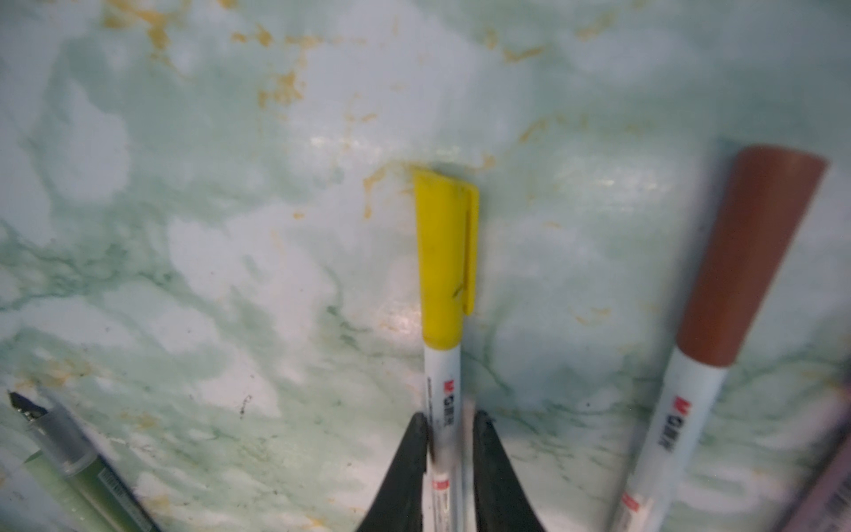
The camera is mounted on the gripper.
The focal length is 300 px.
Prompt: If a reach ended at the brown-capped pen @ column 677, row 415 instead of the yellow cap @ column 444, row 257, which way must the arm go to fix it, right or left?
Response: left

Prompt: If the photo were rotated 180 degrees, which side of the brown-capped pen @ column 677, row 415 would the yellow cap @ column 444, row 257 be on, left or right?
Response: right

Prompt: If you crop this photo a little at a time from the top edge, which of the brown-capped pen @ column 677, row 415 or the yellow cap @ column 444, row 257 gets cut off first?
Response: the yellow cap

